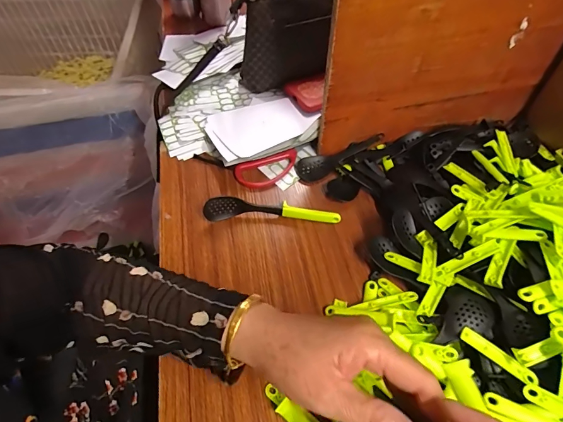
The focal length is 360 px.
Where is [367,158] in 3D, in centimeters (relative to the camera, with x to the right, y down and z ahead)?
(12.3, -7.5, 51.8)

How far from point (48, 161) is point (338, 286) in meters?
0.959

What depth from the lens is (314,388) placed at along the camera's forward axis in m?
0.235

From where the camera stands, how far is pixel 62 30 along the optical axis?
4.677 feet

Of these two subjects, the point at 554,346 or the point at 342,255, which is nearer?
the point at 554,346

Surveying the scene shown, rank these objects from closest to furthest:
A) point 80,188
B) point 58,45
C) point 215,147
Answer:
point 215,147 < point 80,188 < point 58,45

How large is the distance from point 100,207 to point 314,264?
0.763 metres

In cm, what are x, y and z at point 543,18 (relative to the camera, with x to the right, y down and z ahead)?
(31.3, -23.1, 44.1)

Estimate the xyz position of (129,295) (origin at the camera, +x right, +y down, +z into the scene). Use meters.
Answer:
(-0.134, 0.074, 0.311)

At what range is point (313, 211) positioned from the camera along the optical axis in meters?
0.473

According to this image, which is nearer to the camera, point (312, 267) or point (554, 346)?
point (554, 346)

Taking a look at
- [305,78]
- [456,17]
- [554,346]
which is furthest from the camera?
[305,78]

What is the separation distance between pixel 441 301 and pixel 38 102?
1.031 metres

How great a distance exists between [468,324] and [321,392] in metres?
0.207

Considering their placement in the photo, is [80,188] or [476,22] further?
[80,188]

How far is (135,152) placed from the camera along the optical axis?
0.979 m

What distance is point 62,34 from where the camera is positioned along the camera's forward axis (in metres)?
1.441

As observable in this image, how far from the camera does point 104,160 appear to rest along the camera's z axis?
3.315 ft

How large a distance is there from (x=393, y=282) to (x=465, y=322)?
8.4 centimetres

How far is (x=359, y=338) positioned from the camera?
24.4 centimetres

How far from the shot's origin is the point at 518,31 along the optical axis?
44.8 centimetres

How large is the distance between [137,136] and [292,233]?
703 mm

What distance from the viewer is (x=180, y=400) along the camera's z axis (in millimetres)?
355
